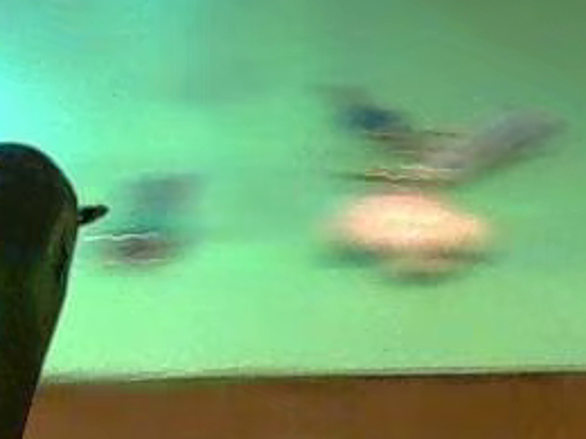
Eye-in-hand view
### Is the keys at x=442, y=140 less than 25 centimetres away from where the picture was taken?
No.

### Can you tell how far point x=212, y=169 is from the camera? Use centimeters.
Close to 37.2 centimetres.

### From the camera, how far is point x=544, y=190? Use centimeters.
Roughly 35.2 centimetres.

### Which one is deeper in the image, point x=404, y=377 or point x=472, y=156?
Point x=472, y=156 is further.

### How far from the keys at x=442, y=140 is point x=170, y=244? Use centimeters.
Close to 12.2 centimetres.

### How long would a straight line from point x=404, y=377 to point x=384, y=86 be? Use centimeters.
I'd say 16.3 centimetres.

### Estimate how far from the lens point x=397, y=246 is. Use centimeters.
31.2 centimetres from the camera.

